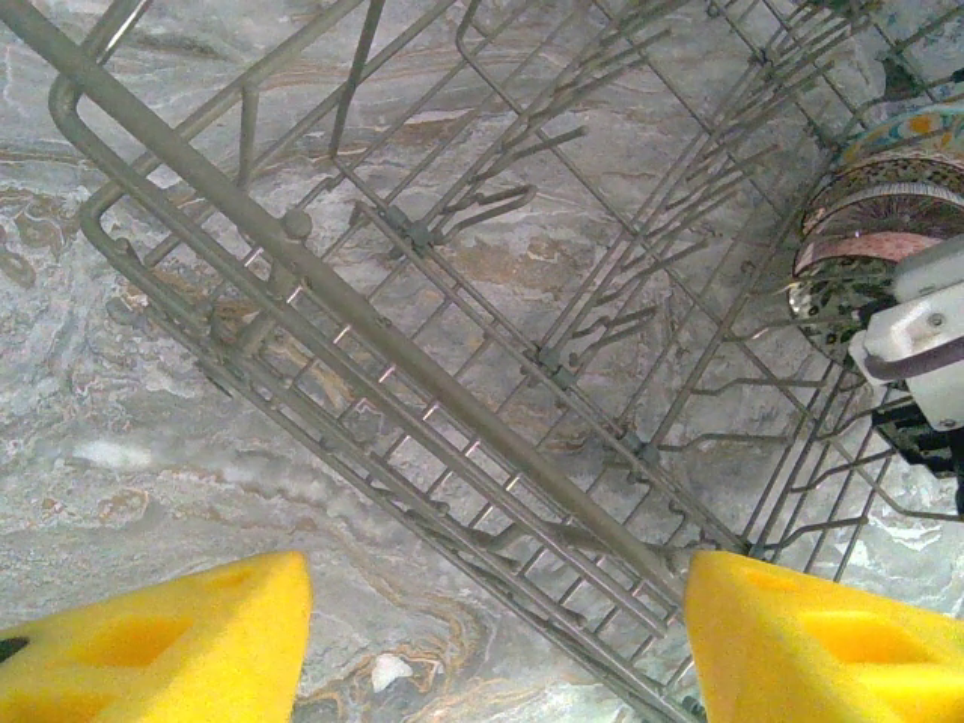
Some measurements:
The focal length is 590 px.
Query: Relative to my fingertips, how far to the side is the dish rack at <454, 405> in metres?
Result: Around 0.007m left.
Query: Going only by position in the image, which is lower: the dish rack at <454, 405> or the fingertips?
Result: In the image, the fingertips appear lower than the dish rack at <454, 405>.
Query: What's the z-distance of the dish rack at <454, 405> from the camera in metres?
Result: Close to 0.098m.
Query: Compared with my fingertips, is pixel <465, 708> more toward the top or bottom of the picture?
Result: Pixel <465, 708> is closer to the bottom edge than the fingertips.
